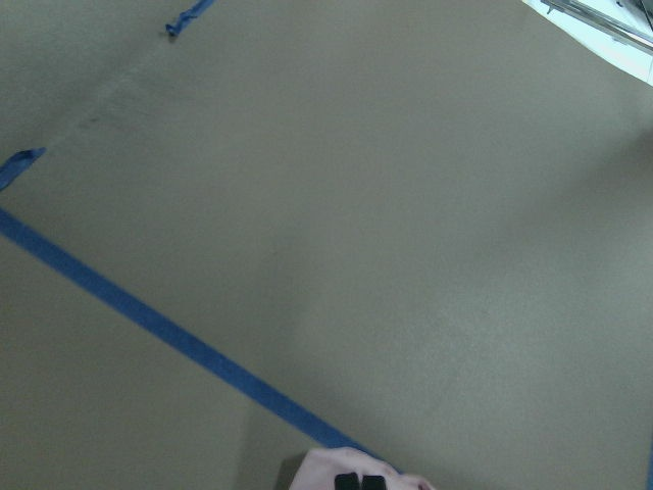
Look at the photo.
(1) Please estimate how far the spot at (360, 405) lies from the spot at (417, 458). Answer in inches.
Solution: 1.4 inches
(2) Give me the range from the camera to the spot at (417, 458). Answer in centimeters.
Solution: 21.6 centimeters
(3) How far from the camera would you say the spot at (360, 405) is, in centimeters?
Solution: 21.6 centimeters
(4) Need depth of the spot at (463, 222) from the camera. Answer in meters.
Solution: 0.278 meters
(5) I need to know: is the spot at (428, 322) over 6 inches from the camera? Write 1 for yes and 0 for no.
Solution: 1
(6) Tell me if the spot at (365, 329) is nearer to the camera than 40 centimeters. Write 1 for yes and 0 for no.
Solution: 1
